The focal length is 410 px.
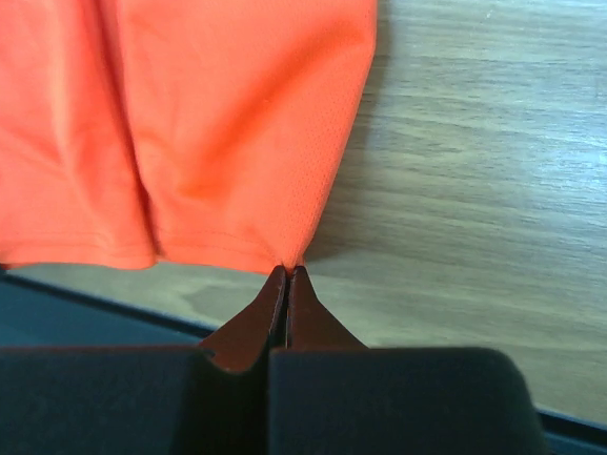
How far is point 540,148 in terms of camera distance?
0.461ft

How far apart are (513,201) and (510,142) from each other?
0.073 ft

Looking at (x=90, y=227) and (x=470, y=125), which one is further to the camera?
(x=90, y=227)

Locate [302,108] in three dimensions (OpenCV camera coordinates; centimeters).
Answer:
(0.0, -4.3, 15.0)

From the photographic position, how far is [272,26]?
144mm

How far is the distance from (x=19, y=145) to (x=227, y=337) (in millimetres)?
173

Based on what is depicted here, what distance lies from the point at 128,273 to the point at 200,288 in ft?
0.150

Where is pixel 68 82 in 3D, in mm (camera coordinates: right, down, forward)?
(-97, -60, 170)

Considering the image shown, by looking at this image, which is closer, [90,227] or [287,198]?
[287,198]

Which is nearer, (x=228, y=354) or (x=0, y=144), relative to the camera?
(x=228, y=354)

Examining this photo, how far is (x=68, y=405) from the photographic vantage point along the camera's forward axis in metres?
0.032

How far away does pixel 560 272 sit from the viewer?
156mm

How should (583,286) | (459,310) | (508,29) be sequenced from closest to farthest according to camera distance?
1. (508,29)
2. (583,286)
3. (459,310)

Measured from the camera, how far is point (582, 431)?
183 millimetres

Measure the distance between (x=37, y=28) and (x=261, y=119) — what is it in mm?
108

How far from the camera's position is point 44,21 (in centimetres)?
17.1

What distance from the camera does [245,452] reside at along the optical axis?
61mm

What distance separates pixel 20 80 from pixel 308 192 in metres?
0.145

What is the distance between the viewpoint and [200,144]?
6.51 inches

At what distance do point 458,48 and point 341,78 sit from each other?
40 mm

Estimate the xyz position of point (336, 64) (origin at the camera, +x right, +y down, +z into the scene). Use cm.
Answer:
(1.1, -5.7, 14.3)

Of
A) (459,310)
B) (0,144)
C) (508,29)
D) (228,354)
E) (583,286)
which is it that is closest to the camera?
(228,354)

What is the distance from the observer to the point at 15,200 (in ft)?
0.665
